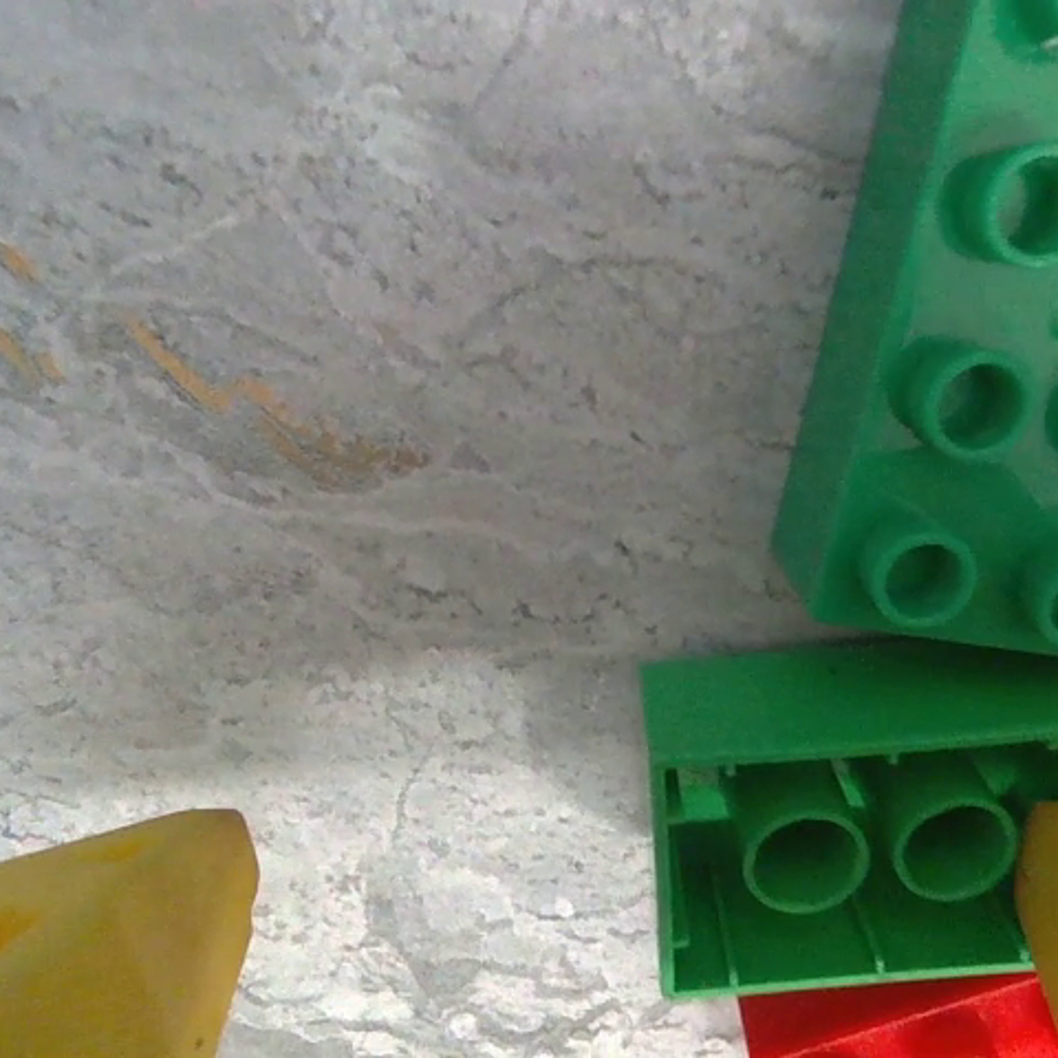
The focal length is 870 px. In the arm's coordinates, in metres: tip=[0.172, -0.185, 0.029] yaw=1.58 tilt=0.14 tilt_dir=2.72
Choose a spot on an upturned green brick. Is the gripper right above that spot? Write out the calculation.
Upturned green brick: pixel (876, 838)
Where the gripper would land: (622, 760)
Offset right in the picture: about 0.028 m
Offset up in the picture: about -0.001 m
Picture right, in the arm's axes = (cos(yaw), sin(yaw)) = (cos(1.58), sin(1.58)) = (-0.009, 1.000)
Picture up, in the arm's axes = (-sin(yaw), cos(yaw)) = (-1.000, -0.009)
Move = offset right * picture right + offset up * picture up = 0.028 * (-0.009, 1.000) + (-0.001) * (-1.000, -0.009) = (0.001, 0.028) m
Goal = tip + move = (0.172, -0.185) + (0.001, 0.028) = (0.173, -0.157) m
Distance to move = sqrt(0.001^2 + 0.028^2) = 0.028 m
Lined up (within 0.02 m)? 0.028 >= 0.02, so no
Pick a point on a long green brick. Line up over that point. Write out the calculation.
Long green brick: pixel (1052, 331)
Where the gripper would land: (622, 760)
Offset right in the picture: about 0.037 m
Offset up in the picture: about 0.056 m
Picture right, in the arm's axes = (cos(yaw), sin(yaw)) = (cos(1.58), sin(1.58)) = (-0.009, 1.000)
Picture up, in the arm's axes = (-sin(yaw), cos(yaw)) = (-1.000, -0.009)
Move = offset right * picture right + offset up * picture up = 0.037 * (-0.009, 1.000) + 0.056 * (-1.000, -0.009) = (-0.056, 0.036) m
Goal = tip + move = (0.172, -0.185) + (-0.056, 0.036) = (0.116, -0.149) m
Distance to move = sqrt((-0.056)^2 + 0.036^2) = 0.067 m
Lined up before the move (within 0.02 m)? 0.067 >= 0.02, so no
